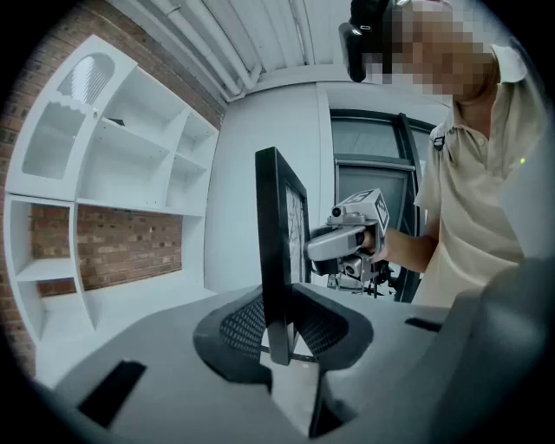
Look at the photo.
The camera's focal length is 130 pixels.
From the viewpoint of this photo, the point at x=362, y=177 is 95 cm away.
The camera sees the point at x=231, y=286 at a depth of 69 cm.
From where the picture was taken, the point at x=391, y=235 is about 23 cm away.
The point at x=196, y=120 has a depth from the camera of 55 cm.
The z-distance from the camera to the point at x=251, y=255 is 67 cm.
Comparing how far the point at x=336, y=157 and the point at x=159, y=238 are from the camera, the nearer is the point at x=159, y=238.
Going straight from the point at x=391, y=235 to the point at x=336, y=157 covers 95 cm.
